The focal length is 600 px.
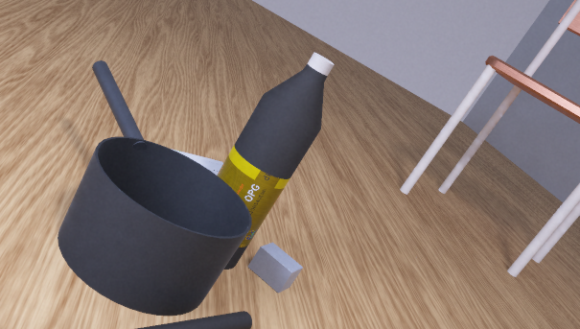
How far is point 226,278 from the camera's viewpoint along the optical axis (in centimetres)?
80.2

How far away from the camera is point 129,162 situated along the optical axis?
29.69 inches

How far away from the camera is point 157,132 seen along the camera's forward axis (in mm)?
1142

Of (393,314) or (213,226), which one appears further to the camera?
(393,314)

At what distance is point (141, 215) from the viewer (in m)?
0.59

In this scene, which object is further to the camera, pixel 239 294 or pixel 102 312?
pixel 239 294

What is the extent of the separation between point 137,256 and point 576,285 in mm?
1799

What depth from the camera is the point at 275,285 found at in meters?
0.84

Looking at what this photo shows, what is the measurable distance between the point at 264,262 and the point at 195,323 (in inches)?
9.17

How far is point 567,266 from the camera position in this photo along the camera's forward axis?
220.6 cm

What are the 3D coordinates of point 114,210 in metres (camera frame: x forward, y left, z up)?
(0.603, 0.180, -0.047)

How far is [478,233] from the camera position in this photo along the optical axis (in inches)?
74.51

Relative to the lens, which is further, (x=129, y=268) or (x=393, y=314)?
(x=393, y=314)

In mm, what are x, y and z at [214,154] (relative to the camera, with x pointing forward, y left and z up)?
(1207, 154, 20)

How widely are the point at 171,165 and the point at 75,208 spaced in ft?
0.54

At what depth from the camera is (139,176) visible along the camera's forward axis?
30.46 inches

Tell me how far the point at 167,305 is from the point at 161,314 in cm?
1.3
